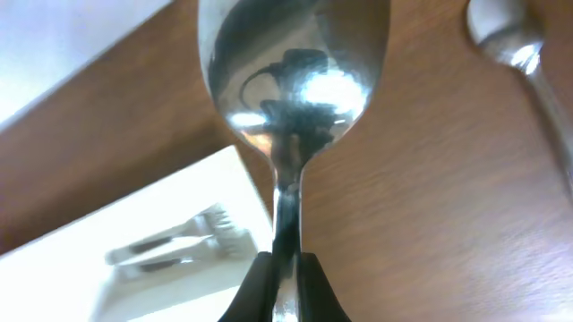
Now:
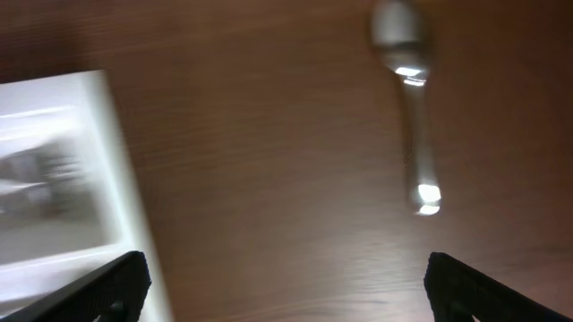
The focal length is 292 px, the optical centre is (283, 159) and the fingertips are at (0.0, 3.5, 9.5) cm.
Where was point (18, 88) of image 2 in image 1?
[187, 171]
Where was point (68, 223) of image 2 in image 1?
[235, 262]
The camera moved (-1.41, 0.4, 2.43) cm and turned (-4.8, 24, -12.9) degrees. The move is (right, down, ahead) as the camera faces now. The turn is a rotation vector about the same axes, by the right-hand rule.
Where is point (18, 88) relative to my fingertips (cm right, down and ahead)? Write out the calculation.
Match in image 1: (187, 171)
Lens distortion: small
Without the rotation = (187, 171) rotated by (4.8, -24, 12.9) degrees = (21, 102)
Parallax in y = 102 - 88 = 14 px
Pixels from centre = 102 - 159 = -57 px
Depth = (focal length · move down - pixels from centre · move ahead) / parallax = (292 · 0.4 - (-57) · 2.43) / 14 = (116.8 - (-138.51)) / 14 = 255.31 / 14 = 18.2 cm
Right of the camera ≈ -16.8 cm
Down from the camera ≈ -4.6 cm
From the fingertips = (right, down, depth) - fingertips = (-16.8, -4.6, 18.2) - (0.0, 3.5, 9.5) = (-16.8, -8.1, 8.7) cm
Is that point where the fingertips would close? no
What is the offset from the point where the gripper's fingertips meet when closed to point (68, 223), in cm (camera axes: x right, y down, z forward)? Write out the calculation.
Match in image 1: (235, 262)
Lens distortion: small
Without the rotation = (235, 262) rotated by (4.8, -24, 12.9) degrees = (71, 222)
Parallax in x = 71 - 68 = 3 px, too small to triangulate
Depth ≈ 24.1 cm
Right of the camera ≈ -18.0 cm
Down from the camera ≈ 5.3 cm
From the fingertips = (right, down, depth) - fingertips = (-18.0, 5.3, 24.1) - (0.0, 3.5, 9.5) = (-18.0, 1.8, 14.6) cm
Is that point where the fingertips would close? no
